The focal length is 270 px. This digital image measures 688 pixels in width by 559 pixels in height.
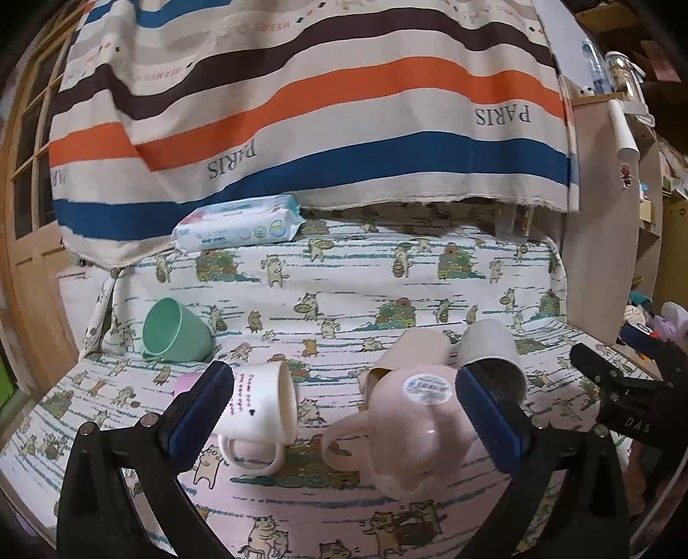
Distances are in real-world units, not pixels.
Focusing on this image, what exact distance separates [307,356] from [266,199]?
10.52 inches

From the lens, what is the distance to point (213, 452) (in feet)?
0.641

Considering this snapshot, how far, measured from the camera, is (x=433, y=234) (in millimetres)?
471

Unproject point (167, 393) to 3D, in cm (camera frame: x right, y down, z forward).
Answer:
(-22.8, 13.8, 26.9)

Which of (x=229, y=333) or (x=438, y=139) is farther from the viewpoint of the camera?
(x=229, y=333)

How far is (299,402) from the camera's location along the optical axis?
27.8 centimetres

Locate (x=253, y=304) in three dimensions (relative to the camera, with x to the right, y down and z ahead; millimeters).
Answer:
(-144, 28, 406)

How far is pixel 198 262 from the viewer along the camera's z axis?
37.6cm

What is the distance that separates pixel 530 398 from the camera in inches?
9.54

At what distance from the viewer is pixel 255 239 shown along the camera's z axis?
1.247 feet

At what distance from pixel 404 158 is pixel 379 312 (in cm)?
25.9

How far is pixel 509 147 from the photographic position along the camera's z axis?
0.353 meters

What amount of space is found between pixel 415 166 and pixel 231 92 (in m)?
0.345

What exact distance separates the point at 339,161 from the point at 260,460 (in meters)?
0.428

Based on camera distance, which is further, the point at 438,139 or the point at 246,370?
the point at 438,139

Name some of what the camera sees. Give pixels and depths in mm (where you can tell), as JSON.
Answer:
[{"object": "grey mug", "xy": [495, 348], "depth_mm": 226}, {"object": "pink mug", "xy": [413, 426], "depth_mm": 143}, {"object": "striped cloth", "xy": [301, 108], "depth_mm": 364}, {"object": "green cup", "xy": [174, 331]}, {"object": "wooden door", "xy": [26, 215]}, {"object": "beige cup", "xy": [409, 357], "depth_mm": 245}]

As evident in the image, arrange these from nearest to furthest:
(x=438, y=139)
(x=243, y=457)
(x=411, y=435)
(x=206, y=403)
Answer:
(x=206, y=403), (x=411, y=435), (x=243, y=457), (x=438, y=139)

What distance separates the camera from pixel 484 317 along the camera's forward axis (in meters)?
0.471
